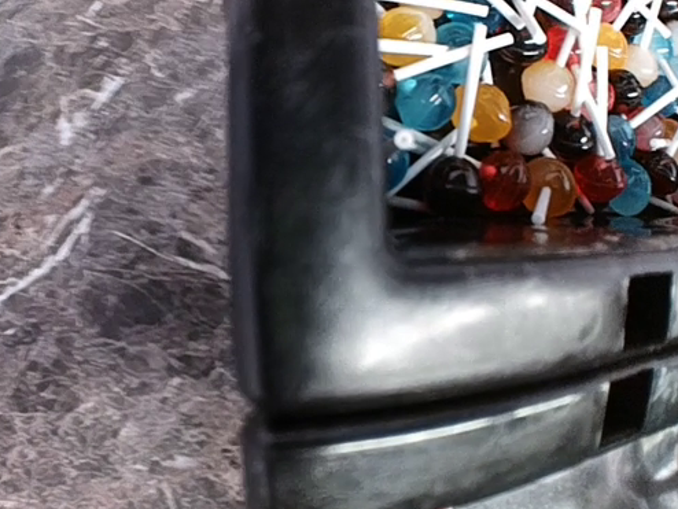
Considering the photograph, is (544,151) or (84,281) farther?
(84,281)

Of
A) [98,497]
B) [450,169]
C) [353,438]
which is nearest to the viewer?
[353,438]

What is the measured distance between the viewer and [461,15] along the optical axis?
0.116 meters

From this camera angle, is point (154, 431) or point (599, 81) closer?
point (599, 81)

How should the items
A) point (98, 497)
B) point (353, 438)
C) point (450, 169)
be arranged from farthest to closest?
1. point (98, 497)
2. point (450, 169)
3. point (353, 438)

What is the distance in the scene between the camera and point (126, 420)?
187 millimetres

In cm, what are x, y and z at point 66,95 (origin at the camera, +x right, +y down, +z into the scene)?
(-13.7, -8.1, 20.1)

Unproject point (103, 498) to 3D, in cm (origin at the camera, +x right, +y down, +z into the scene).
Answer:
(-10.9, 11.6, 18.2)

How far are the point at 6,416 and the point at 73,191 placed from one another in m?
0.117

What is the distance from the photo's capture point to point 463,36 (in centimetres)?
11.5

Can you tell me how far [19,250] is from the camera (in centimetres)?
19.1

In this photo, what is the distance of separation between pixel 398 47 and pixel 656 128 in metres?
0.085

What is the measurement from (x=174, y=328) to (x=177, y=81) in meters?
0.117

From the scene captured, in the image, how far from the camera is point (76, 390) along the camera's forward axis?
186 millimetres

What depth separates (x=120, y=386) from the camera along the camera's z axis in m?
0.189

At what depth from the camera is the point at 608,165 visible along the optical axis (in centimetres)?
11.5

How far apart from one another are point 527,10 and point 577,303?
0.339 ft

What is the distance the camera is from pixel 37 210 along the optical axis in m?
0.194

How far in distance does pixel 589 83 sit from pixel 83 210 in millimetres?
209

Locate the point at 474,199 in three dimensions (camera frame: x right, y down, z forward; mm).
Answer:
(33, -13, 113)

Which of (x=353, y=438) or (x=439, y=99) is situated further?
(x=439, y=99)

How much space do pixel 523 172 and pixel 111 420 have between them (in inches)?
7.57

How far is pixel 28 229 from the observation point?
0.631ft
